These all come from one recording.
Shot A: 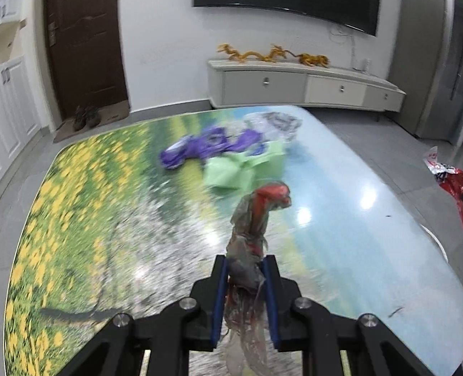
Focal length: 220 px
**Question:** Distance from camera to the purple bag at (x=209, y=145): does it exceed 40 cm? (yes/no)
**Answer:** No.

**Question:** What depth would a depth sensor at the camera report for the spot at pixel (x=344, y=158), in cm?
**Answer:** Roughly 34.5 cm.

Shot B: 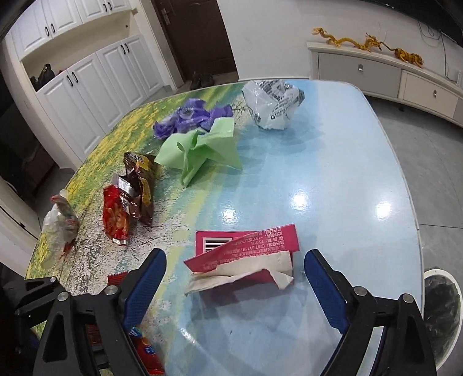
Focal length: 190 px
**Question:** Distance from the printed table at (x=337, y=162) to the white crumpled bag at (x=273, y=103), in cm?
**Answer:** Roughly 9.2 cm.

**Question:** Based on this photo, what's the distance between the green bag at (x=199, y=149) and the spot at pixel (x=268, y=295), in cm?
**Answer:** Roughly 14.0 cm.

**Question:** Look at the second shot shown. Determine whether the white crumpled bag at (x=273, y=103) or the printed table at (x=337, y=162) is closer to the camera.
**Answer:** The printed table.

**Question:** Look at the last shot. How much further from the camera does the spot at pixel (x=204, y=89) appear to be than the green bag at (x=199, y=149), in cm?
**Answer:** Roughly 20.3 cm.

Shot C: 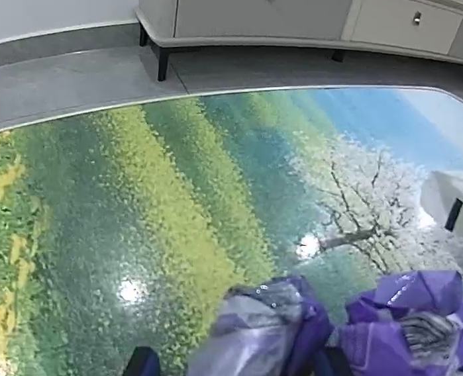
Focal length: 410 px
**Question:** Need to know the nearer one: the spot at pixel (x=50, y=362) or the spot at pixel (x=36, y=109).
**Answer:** The spot at pixel (x=50, y=362).

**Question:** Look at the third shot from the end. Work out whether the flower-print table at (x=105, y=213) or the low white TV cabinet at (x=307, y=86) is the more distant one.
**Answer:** The low white TV cabinet.

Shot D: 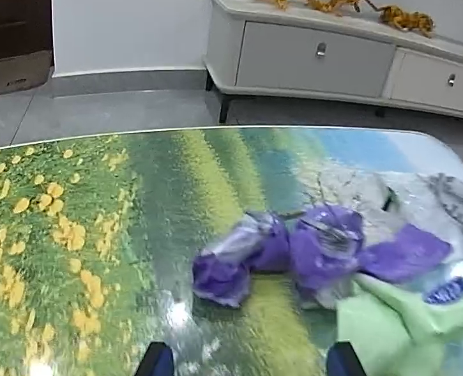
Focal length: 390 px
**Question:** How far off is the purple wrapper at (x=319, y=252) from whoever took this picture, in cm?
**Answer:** Roughly 20.7 cm.

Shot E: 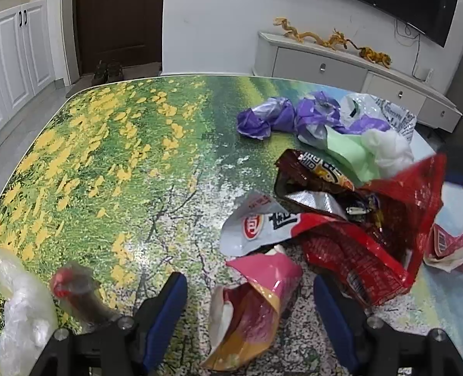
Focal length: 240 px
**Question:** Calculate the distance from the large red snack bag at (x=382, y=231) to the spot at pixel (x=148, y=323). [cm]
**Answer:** Roughly 13.3 cm.

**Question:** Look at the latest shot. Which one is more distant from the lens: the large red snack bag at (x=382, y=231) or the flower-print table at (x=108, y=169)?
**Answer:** The flower-print table.

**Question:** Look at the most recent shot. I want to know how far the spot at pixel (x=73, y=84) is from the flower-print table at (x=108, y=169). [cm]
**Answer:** Roughly 219.7 cm.

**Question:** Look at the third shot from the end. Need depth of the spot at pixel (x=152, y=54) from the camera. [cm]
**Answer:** Roughly 134.2 cm.

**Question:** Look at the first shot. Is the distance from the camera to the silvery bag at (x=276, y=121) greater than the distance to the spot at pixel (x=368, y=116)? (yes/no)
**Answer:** No.

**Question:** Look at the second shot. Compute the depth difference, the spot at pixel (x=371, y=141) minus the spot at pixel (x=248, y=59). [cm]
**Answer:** Roughly -112.4 cm.

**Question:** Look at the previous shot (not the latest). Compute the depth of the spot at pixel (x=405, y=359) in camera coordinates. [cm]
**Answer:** Roughly 17.6 cm.

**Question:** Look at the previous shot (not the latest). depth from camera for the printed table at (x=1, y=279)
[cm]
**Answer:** Roughly 21.0 cm.

